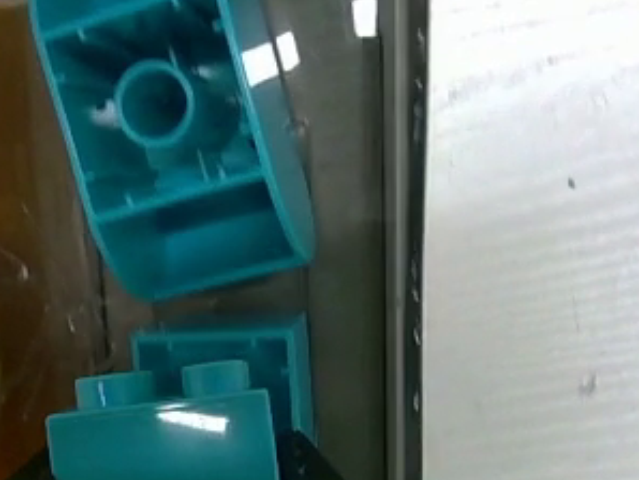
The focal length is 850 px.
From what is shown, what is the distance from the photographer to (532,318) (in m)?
0.18

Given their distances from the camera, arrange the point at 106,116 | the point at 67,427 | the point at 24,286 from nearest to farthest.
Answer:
the point at 67,427
the point at 106,116
the point at 24,286

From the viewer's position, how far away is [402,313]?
0.585 ft

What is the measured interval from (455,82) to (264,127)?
0.157ft

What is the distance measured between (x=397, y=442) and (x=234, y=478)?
0.222 ft

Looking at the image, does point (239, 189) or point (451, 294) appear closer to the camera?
point (239, 189)

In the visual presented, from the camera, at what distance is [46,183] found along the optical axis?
179 mm

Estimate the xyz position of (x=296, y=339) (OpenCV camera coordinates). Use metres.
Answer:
(-0.004, 0.018, 0.155)

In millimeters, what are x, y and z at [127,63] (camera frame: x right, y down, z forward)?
(-33, -30, 147)

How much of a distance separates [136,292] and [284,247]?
2.8 cm

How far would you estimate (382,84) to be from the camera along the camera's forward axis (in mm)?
175

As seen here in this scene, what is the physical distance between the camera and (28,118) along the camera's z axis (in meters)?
0.18

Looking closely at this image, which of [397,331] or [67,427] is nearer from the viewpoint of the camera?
[67,427]

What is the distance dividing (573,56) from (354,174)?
0.05 meters

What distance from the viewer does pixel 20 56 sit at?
179 millimetres

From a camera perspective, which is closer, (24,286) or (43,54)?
(43,54)

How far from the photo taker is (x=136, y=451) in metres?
0.12

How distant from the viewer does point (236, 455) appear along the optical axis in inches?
4.76

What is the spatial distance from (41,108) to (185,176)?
5.0 centimetres

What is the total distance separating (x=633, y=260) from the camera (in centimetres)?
17.3

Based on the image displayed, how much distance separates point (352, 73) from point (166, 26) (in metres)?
0.05

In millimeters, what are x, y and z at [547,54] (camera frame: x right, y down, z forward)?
(42, -34, 171)

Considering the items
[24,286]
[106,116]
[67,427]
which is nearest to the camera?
[67,427]
